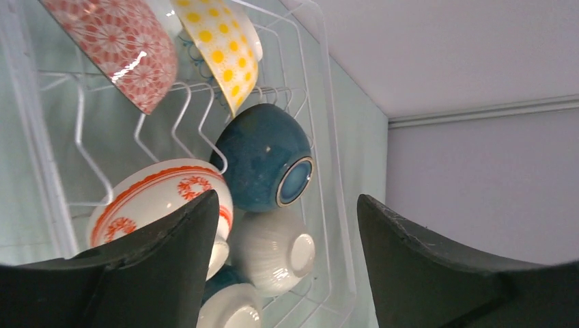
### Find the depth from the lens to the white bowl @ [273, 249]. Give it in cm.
About 33.3 cm.

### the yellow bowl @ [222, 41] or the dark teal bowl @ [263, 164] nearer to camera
The yellow bowl.

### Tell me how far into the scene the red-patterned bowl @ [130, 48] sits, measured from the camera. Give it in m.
About 0.162 m.

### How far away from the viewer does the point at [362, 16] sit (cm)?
About 50.5 cm.

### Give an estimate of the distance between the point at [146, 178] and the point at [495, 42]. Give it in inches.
About 24.7 in.

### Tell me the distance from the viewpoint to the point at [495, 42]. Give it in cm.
About 53.6 cm.

